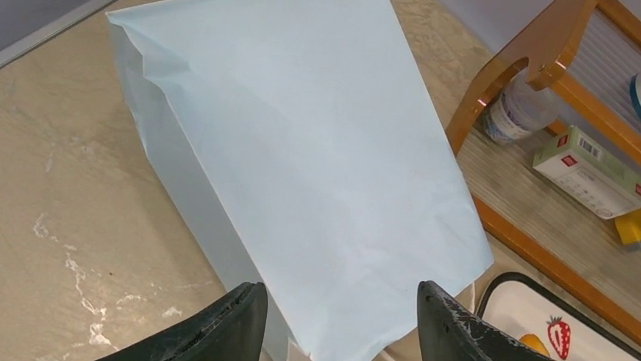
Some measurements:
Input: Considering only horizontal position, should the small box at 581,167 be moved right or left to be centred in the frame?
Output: Left
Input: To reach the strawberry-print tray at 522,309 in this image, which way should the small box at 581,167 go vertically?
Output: Down
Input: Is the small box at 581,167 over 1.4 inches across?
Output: Yep
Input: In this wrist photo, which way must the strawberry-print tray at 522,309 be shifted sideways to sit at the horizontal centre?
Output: Left
